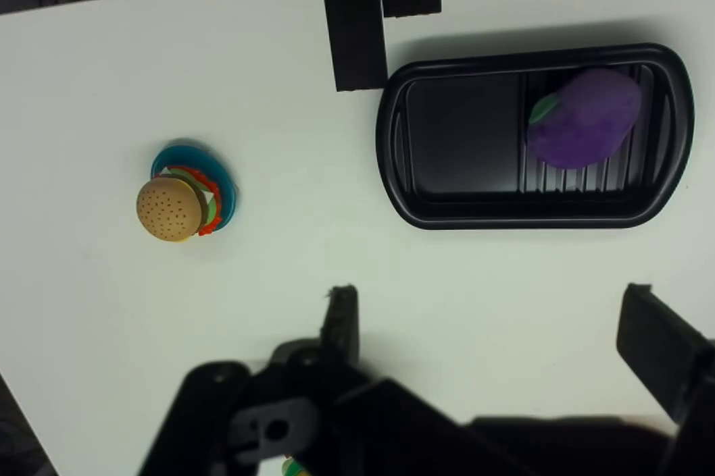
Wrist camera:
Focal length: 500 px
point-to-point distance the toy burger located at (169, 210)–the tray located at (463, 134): 29.7 cm
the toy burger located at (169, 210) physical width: 8.7 cm
